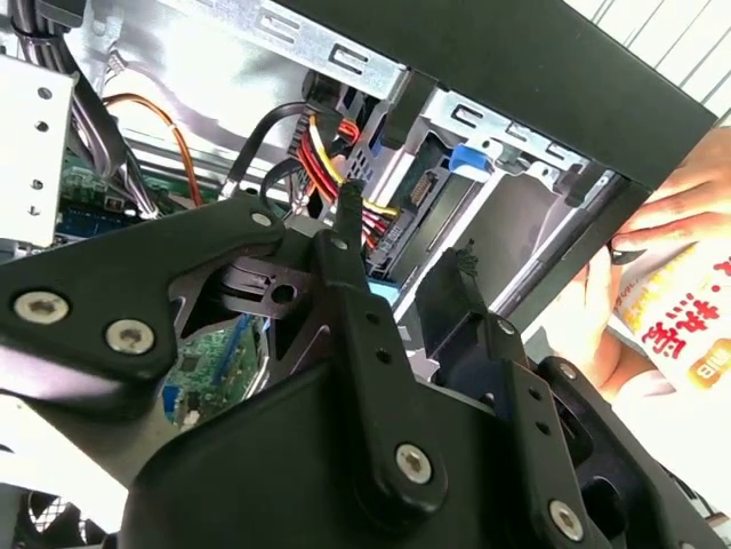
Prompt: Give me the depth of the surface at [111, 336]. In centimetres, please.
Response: Around 6.3 centimetres.

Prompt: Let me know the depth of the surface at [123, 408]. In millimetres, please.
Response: Around 63 millimetres.

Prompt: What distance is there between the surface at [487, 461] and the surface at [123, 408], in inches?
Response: Around 2.3 inches.

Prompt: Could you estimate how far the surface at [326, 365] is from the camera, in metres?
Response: Around 0.082 metres.

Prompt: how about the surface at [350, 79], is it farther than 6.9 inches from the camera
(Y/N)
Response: N.

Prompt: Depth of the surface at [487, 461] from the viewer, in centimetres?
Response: Around 7.9 centimetres.

